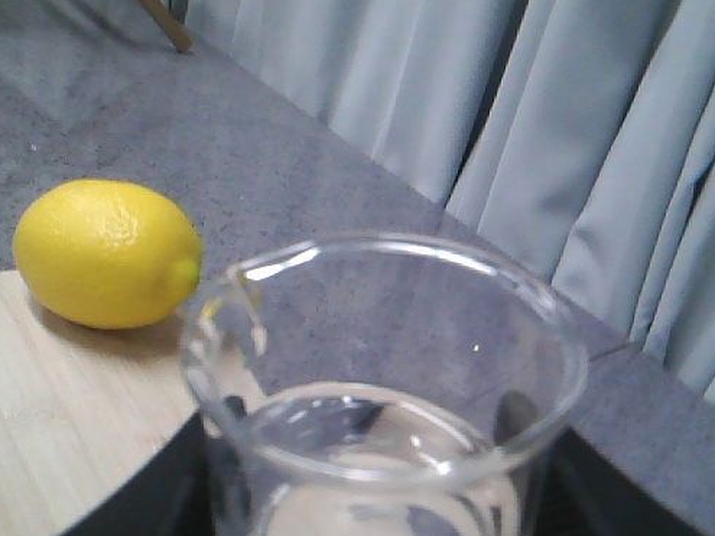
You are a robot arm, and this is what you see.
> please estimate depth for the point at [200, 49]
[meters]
0.853 m
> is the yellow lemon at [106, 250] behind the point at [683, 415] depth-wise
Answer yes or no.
no
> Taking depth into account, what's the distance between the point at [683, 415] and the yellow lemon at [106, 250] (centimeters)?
37.4 cm
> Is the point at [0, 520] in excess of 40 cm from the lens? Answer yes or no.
no
